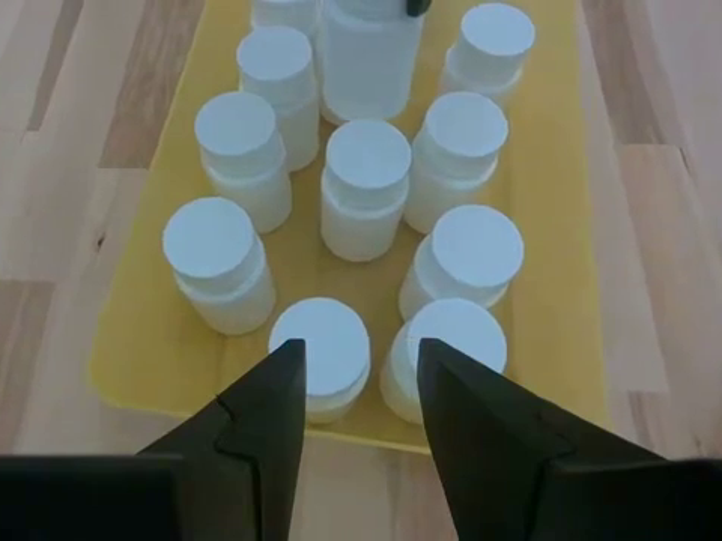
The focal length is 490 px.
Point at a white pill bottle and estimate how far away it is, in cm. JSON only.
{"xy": [369, 38], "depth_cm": 19.7}
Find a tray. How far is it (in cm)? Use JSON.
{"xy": [142, 383], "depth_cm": 19.7}
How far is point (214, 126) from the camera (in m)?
0.211
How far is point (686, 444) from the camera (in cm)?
22.5
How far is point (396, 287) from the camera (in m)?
0.256
